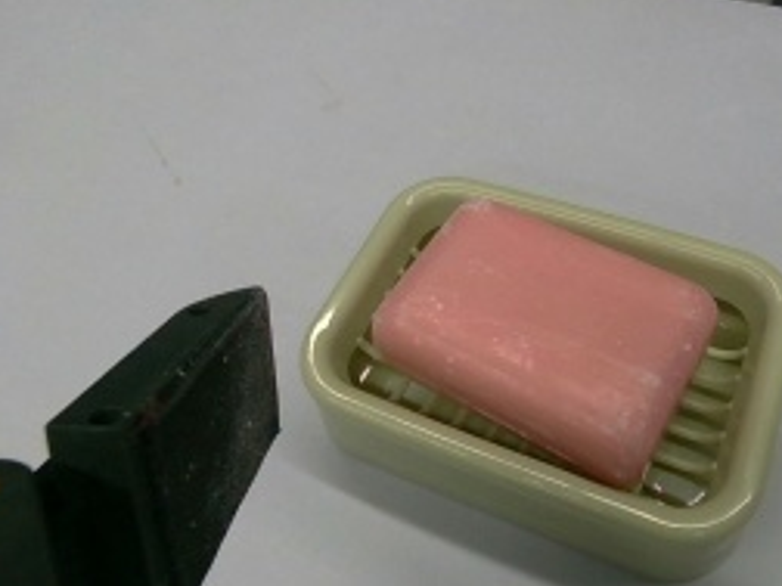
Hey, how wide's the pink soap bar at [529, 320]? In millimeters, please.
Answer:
74mm
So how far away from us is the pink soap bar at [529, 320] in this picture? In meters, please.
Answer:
0.166m
